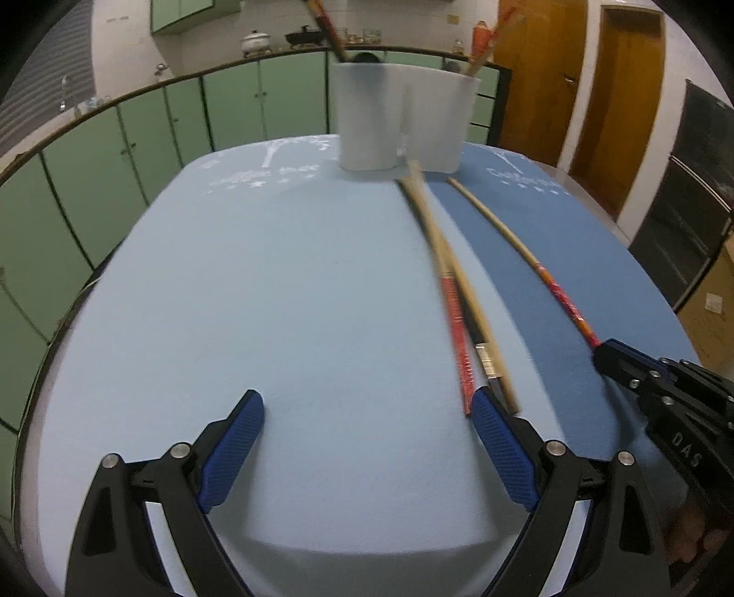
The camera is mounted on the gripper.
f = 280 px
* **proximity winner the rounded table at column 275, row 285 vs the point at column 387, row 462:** The point at column 387, row 462
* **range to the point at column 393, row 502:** 3.6in
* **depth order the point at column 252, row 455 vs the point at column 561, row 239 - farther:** The point at column 561, row 239
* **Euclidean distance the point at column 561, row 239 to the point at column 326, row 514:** 11.2in
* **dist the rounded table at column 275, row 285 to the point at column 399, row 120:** 8.4in
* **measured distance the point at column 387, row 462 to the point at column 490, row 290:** 4.7in
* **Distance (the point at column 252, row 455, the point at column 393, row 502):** 2.4in
